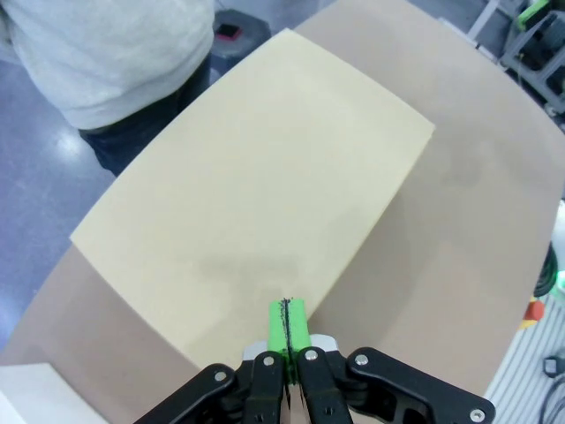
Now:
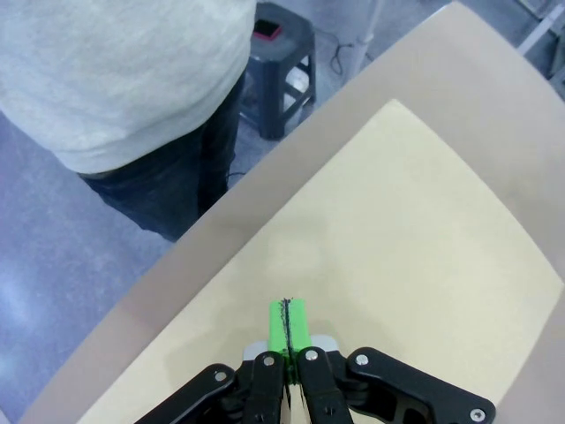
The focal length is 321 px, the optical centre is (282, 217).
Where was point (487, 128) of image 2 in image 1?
[388, 63]
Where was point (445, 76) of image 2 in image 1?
[352, 32]
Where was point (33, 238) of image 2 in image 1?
[29, 238]
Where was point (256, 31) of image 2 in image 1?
[219, 32]
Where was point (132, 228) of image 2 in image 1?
hidden
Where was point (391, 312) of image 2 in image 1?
[285, 129]
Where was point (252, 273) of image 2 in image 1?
[200, 113]
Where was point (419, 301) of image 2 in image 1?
[304, 124]
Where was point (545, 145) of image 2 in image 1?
[447, 74]
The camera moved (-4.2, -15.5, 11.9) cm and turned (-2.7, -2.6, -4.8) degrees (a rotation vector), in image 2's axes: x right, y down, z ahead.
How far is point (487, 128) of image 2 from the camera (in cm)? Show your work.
Same point in image 1: (388, 63)
Lens distortion: too large to triangulate
Estimated depth ≈ 35.2 cm
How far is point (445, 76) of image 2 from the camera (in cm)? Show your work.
Same point in image 1: (352, 32)
Lens distortion: too large to triangulate
Estimated depth ≈ 36.5 cm
